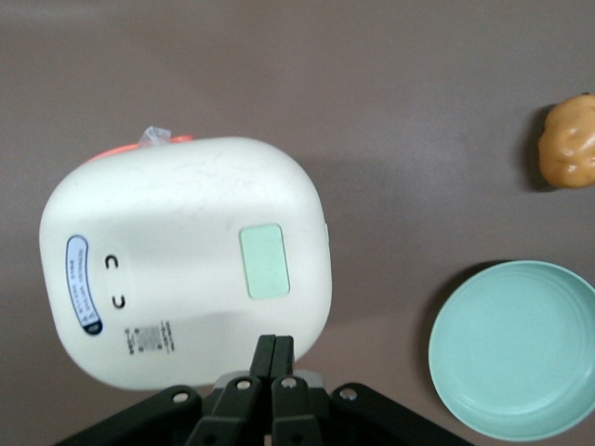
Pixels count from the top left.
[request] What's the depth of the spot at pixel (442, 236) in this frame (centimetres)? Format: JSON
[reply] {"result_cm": 39.4}
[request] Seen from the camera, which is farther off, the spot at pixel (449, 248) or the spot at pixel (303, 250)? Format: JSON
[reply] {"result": "spot at pixel (449, 248)"}
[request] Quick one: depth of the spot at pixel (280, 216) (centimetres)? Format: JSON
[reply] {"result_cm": 21.6}
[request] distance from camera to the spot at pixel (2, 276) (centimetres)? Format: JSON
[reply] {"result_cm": 41.0}
